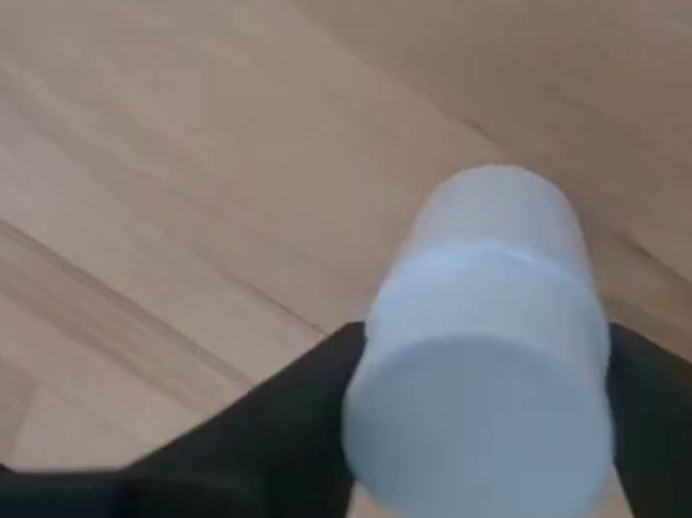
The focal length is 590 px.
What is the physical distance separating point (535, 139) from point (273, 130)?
0.06 m

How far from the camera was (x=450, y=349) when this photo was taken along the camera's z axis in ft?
0.23

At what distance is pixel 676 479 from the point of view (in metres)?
0.07

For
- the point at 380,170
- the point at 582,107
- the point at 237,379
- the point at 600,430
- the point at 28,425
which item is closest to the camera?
the point at 600,430

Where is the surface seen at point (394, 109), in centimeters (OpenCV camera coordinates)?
(1.1, -3.2, 12.5)

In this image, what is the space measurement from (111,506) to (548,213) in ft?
0.28

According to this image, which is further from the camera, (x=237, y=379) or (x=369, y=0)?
(x=237, y=379)

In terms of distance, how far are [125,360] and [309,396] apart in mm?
125

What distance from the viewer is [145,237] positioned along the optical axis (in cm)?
16.2

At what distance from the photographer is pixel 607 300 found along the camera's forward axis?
12.4 centimetres

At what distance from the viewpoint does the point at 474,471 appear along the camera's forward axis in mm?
76

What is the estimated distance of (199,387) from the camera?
176 millimetres

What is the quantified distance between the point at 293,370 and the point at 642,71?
8.5 centimetres

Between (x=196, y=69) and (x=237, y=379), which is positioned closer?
(x=196, y=69)

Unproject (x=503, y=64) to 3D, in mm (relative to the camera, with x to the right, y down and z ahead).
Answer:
(32, -39, 113)

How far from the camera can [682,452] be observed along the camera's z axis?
71mm

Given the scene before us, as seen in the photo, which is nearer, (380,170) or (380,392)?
(380,392)

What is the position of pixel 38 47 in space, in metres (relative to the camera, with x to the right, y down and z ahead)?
(-0.073, -0.051, 0.151)

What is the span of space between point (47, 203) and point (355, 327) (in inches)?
4.38

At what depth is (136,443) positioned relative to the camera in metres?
0.19

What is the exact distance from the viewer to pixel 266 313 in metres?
0.16

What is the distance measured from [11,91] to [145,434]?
0.10 metres

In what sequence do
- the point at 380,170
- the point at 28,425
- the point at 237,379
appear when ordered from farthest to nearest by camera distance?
the point at 28,425 > the point at 237,379 > the point at 380,170
